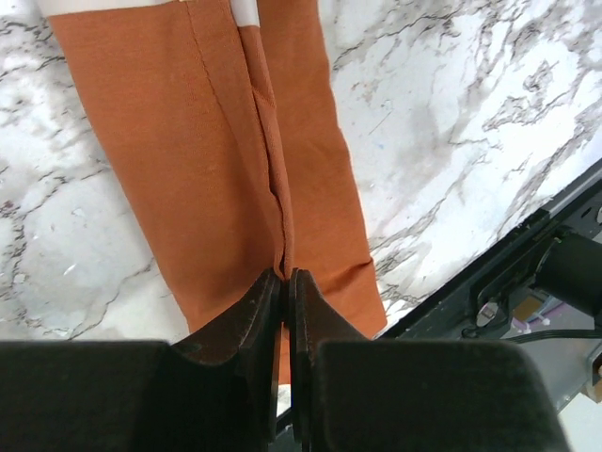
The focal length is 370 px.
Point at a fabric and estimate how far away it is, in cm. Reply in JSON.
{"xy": [212, 113], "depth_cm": 13.2}
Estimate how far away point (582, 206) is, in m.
0.356
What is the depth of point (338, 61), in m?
0.167
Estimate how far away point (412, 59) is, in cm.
18.8
